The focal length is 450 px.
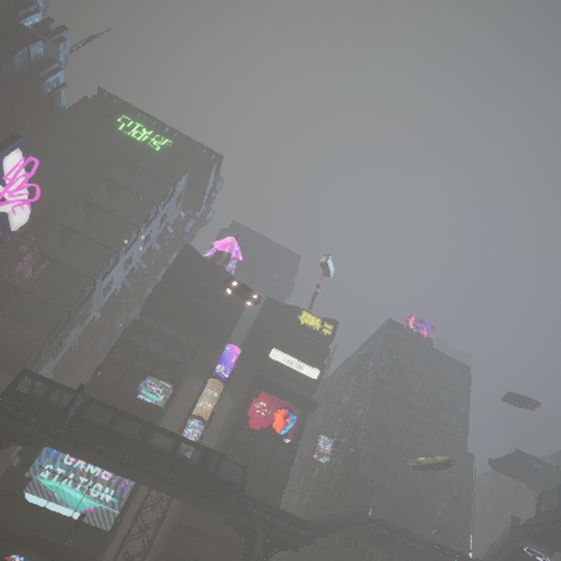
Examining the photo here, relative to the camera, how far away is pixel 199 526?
1845 inches

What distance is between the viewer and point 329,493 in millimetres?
59715

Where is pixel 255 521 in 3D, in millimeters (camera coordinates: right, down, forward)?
(-2254, 22904, 40755)

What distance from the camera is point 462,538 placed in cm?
5579

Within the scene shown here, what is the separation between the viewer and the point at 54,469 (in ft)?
151

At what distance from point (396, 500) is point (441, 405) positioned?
62.9 feet

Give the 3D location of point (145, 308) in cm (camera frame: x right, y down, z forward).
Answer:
(-1760, 406, 6139)

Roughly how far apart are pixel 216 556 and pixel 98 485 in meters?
14.3

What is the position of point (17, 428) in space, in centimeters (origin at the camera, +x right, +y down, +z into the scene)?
(-2286, 1322, 4080)

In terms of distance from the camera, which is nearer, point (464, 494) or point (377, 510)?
point (377, 510)

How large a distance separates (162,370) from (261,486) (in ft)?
62.2

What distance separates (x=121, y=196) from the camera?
76560mm

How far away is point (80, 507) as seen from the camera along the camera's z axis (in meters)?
44.6

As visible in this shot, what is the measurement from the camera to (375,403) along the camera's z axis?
62122 mm

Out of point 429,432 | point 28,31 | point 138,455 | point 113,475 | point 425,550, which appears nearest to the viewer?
point 138,455

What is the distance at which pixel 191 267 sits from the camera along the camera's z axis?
66.5 m

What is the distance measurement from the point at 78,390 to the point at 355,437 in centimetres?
3740

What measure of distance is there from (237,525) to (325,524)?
27.9ft

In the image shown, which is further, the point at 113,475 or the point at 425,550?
the point at 113,475

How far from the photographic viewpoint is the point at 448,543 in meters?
53.1

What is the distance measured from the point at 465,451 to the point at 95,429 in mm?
52362

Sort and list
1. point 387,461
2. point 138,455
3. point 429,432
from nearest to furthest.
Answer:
point 138,455 → point 387,461 → point 429,432

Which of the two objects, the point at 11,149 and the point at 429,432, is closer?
the point at 11,149
